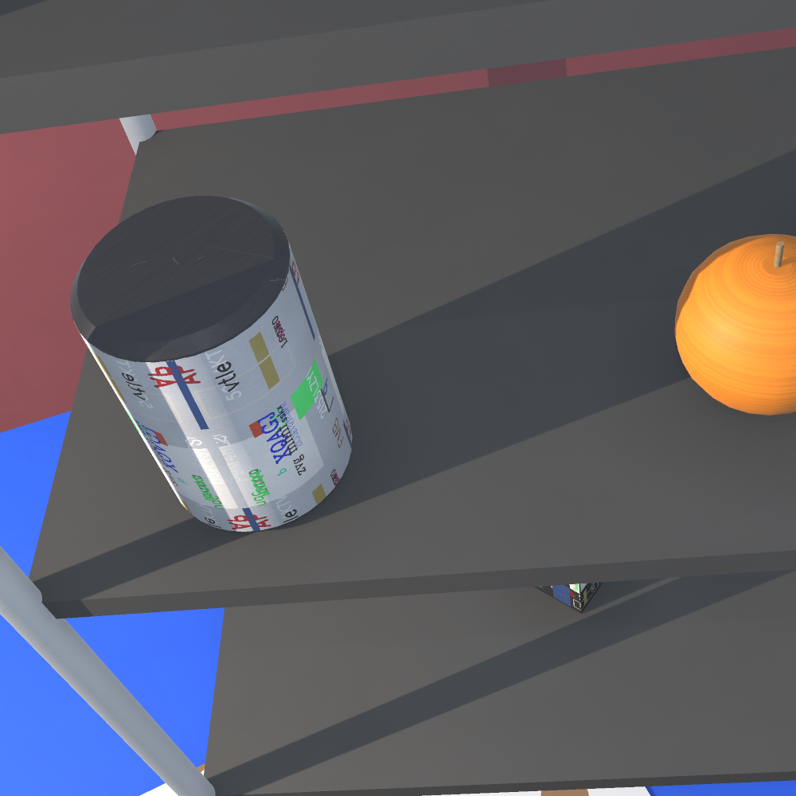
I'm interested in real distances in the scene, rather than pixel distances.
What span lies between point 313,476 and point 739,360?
15.7cm

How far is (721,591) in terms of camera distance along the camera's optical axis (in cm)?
60.6

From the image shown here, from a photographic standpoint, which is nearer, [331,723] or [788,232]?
[788,232]

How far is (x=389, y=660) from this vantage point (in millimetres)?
614

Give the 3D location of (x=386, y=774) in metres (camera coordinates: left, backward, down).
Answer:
(0.006, -0.574, 0.200)

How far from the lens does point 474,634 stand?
0.616m

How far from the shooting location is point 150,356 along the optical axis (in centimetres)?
33.2

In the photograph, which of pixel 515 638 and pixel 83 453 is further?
pixel 515 638

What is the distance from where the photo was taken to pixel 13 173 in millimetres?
697

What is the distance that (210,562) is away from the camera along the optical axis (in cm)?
41.0

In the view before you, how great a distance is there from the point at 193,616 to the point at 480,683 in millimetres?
188

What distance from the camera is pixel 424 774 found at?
1.873 feet

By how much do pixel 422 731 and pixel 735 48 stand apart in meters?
0.520

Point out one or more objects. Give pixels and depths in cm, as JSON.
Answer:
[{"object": "can", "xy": [216, 359], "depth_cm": 33.5}]

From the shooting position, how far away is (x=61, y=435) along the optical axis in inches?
30.80

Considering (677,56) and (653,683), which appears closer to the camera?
(653,683)

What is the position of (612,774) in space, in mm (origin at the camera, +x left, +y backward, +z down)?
(-110, -555, 193)

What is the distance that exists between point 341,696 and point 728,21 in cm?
47.0
